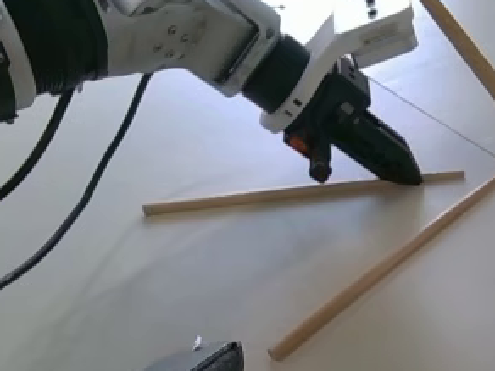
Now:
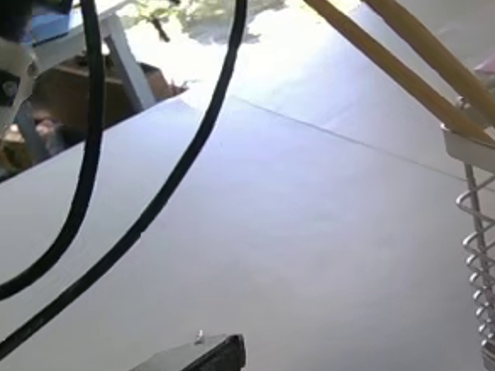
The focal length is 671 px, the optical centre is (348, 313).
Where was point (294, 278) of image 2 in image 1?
[333, 232]
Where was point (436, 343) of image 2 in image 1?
[458, 323]
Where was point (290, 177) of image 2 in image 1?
hidden
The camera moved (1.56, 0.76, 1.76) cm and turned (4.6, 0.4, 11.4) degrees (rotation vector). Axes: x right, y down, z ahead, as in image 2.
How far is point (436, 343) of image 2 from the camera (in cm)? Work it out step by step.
Match in image 1: (458, 323)
Lens distortion: small
Corrected for the turn = (458, 323) rotated by (-4.6, -0.4, -11.4) degrees = (459, 355)
Disparity in x = 459 - 436 = 23 px
Pixels from centre = 459 - 348 = 111 px
Depth = (focal length * move right - pixels from centre * move ahead) / disparity = (671 * 1.56 - 111 * 1.76) / 23 = (1046.76 - 195.36) / 23 = 851.4 / 23 = 37.0 cm
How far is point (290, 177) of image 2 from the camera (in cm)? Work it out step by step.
Match in image 1: hidden, so can't triangulate
Depth by eye ≈ 55.3 cm
